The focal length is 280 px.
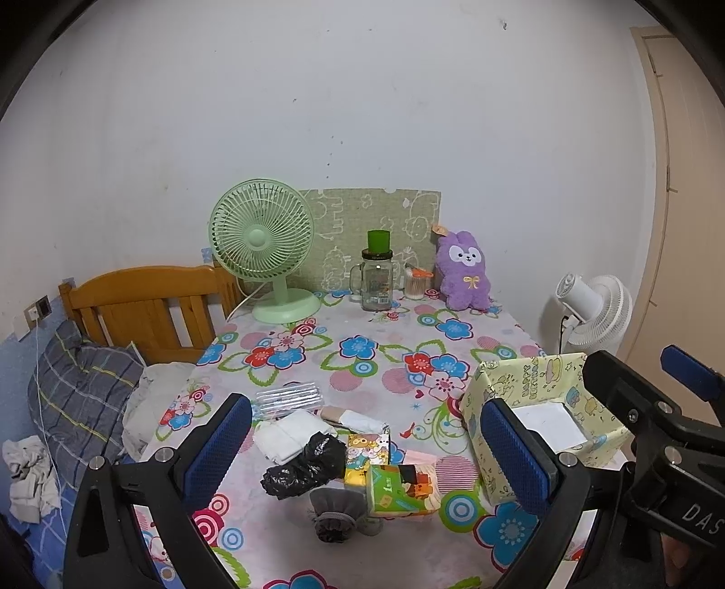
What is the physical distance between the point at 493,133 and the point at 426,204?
304mm

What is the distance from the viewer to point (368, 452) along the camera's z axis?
0.976 feet

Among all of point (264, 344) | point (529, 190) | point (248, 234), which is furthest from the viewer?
point (529, 190)

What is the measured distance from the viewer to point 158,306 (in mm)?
734

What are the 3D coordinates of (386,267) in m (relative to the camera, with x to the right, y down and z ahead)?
(0.047, -0.114, 0.633)

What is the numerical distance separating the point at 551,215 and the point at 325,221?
71.0 cm

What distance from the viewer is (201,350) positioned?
819mm

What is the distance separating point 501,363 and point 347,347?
0.301m

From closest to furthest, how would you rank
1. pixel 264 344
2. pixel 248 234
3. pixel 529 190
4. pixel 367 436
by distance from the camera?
pixel 367 436 → pixel 248 234 → pixel 264 344 → pixel 529 190

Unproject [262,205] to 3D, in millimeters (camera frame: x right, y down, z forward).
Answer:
(-191, -206, 463)

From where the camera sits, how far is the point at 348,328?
0.603m

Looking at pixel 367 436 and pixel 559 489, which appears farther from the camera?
pixel 367 436

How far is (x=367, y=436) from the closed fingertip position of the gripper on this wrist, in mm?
217

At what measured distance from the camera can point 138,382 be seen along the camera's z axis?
66.4cm

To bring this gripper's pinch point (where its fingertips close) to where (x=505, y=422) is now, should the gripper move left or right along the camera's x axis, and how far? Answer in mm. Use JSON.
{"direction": "right", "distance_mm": 52}

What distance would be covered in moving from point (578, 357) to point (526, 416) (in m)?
0.120

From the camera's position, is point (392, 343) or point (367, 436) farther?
point (392, 343)

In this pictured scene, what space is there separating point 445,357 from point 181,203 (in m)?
0.801

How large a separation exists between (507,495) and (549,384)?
0.190m

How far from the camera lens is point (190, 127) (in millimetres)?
528

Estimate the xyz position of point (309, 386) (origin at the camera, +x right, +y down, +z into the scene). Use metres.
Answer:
(-0.084, 0.104, 0.401)

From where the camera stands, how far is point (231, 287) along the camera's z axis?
72.2cm

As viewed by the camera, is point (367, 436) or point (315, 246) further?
point (315, 246)

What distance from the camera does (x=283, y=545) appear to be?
20.5 cm

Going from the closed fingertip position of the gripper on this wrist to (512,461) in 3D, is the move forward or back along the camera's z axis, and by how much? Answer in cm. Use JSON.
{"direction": "back", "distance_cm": 5.5}

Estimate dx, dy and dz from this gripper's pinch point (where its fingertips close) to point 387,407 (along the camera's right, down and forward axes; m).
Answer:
(0.032, 0.099, 0.263)

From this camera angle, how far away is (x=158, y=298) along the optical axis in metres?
0.722
